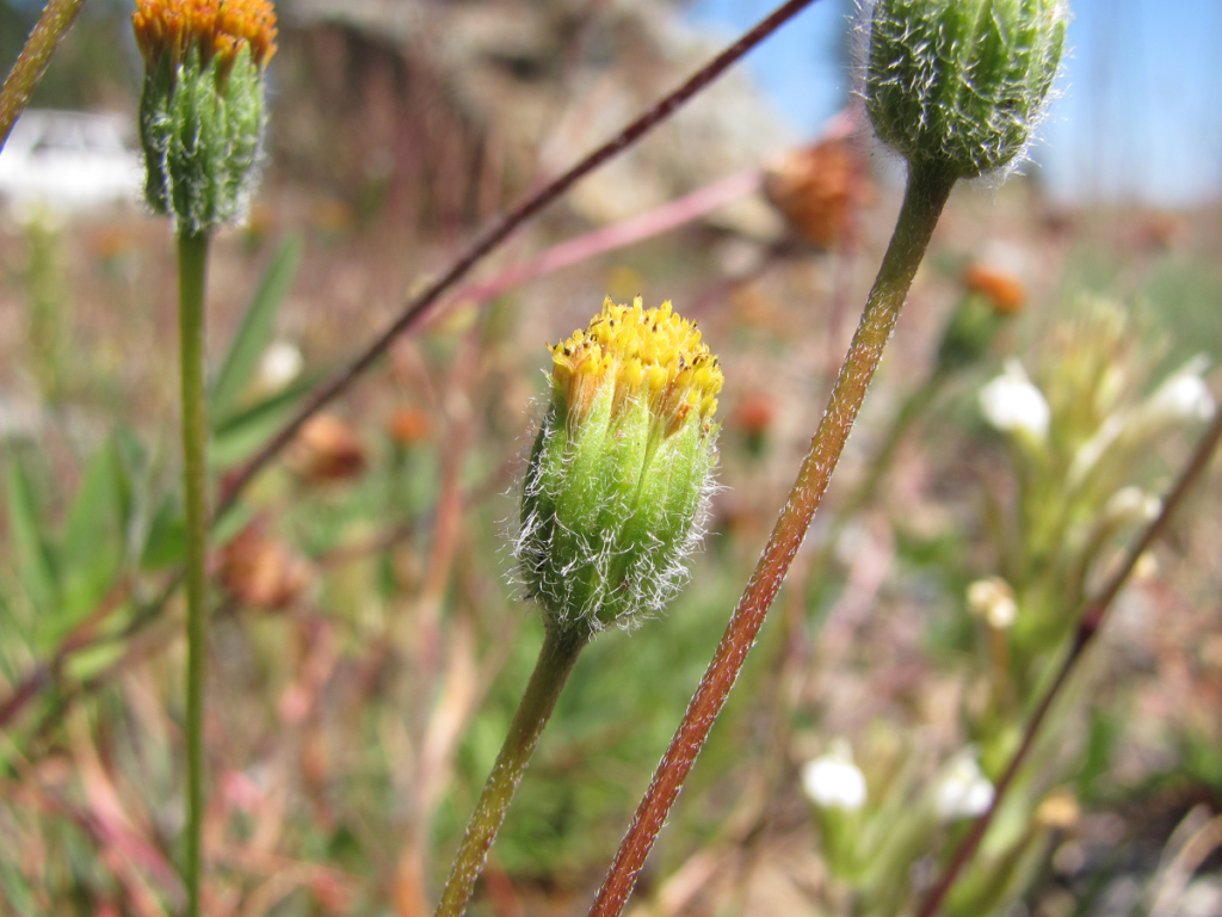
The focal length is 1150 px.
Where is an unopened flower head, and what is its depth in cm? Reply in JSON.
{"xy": [619, 467], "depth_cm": 4.6}
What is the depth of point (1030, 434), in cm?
8.5
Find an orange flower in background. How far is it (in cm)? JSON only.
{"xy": [818, 190], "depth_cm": 11.2}
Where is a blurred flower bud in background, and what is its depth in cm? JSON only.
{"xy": [834, 779], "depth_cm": 8.3}
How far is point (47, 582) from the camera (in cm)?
8.1
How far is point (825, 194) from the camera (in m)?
0.11
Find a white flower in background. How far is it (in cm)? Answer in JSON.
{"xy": [1016, 404], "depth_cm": 8.5}
